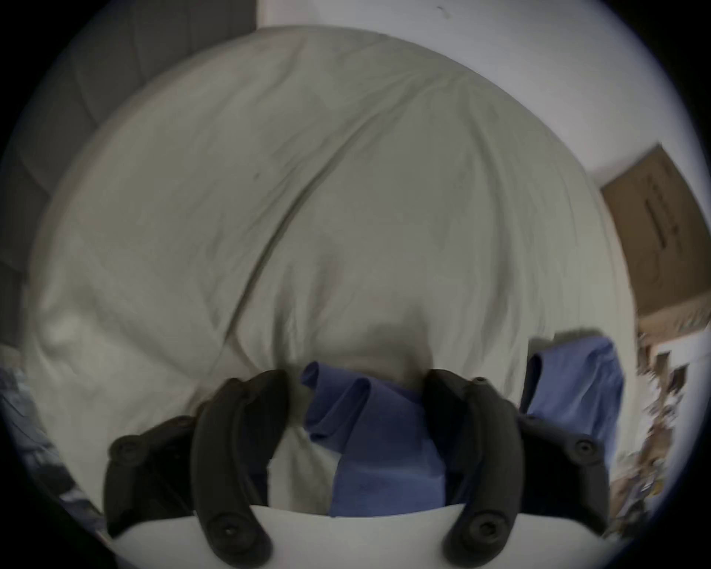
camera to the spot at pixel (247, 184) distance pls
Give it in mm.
102 mm
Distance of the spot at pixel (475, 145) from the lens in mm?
151 mm
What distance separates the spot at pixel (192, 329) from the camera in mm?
80 mm
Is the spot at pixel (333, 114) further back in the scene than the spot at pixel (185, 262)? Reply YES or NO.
YES
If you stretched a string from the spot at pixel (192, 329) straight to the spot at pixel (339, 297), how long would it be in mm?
75 mm
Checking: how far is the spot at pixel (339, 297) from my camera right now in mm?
95 mm
